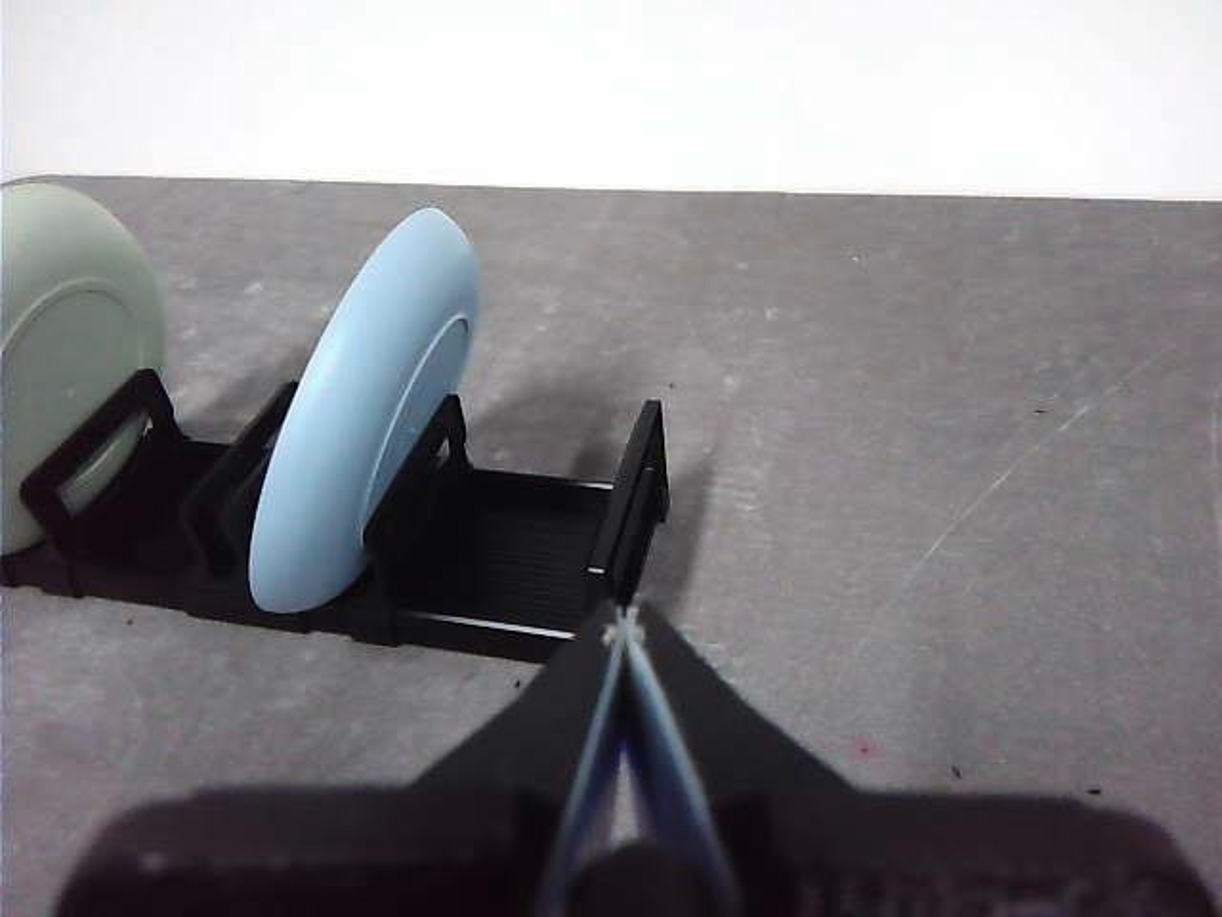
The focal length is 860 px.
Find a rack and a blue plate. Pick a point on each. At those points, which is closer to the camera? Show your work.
Rack: at (489, 562), depth ≈ 45.7 cm
Blue plate: at (388, 358), depth ≈ 32.5 cm
Depths: 32.5 < 45.7
Closer: blue plate
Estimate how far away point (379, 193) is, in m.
0.82
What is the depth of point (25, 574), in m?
0.47
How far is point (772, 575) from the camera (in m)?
0.44
